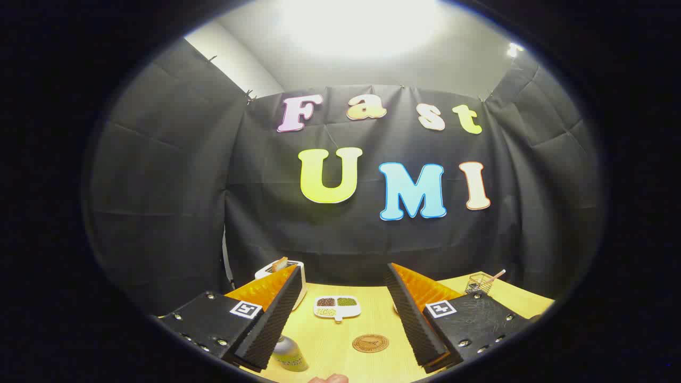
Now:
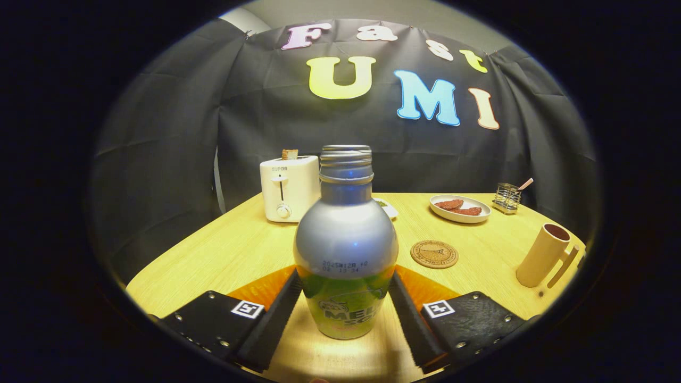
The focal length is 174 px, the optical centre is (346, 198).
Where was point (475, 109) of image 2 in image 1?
[465, 190]
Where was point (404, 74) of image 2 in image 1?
[389, 168]
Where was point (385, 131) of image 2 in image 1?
[369, 234]
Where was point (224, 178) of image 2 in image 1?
[231, 257]
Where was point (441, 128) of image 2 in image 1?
[426, 223]
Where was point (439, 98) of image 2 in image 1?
[425, 189]
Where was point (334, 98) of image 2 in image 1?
[322, 202]
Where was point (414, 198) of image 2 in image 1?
[386, 297]
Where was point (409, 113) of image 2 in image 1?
[392, 214]
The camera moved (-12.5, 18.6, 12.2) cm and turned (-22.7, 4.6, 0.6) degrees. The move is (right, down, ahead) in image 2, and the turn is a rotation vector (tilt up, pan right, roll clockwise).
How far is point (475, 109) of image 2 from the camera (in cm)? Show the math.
Match in image 1: (465, 190)
Lens distortion: too large to triangulate
Estimated depth ≈ 60.9 cm
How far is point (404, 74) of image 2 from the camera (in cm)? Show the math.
Match in image 1: (389, 168)
Lens distortion: too large to triangulate
Estimated depth ≈ 57.3 cm
